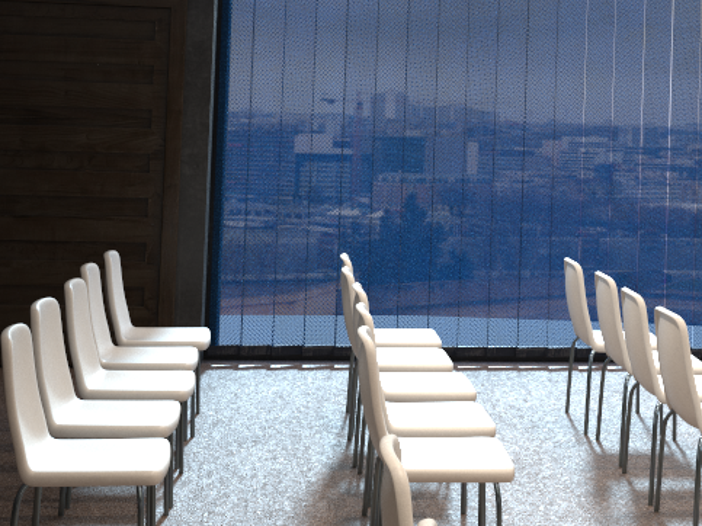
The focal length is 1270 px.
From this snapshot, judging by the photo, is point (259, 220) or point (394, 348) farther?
point (259, 220)

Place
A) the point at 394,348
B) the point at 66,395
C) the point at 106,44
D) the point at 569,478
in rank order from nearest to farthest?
the point at 66,395
the point at 569,478
the point at 394,348
the point at 106,44

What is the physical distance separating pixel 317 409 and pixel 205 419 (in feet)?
2.11

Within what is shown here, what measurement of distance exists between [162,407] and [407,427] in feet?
3.30

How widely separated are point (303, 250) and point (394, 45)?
1.50 m

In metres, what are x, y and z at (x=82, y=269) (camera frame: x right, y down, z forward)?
(-1.24, 0.02, 6.17)

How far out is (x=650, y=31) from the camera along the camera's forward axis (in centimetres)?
852

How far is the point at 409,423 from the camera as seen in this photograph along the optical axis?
5.07 metres

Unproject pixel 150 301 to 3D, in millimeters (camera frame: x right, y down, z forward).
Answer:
(-1260, 225, 8395)

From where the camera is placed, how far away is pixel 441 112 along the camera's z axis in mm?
8529

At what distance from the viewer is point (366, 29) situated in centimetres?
846

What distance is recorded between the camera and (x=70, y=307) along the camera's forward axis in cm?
554

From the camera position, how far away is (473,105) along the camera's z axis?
8537 millimetres

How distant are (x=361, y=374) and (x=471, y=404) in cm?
100

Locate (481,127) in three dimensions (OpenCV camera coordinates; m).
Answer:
(0.88, -0.91, 8.57)

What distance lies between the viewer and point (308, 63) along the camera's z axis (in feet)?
27.8

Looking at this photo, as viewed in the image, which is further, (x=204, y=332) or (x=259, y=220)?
(x=259, y=220)

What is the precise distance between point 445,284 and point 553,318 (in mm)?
776

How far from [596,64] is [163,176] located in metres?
2.98

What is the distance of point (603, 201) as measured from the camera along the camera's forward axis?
8.68 metres

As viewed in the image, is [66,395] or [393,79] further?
[393,79]

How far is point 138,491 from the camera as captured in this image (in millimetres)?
4351

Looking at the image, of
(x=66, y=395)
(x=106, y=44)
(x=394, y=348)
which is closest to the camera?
(x=66, y=395)
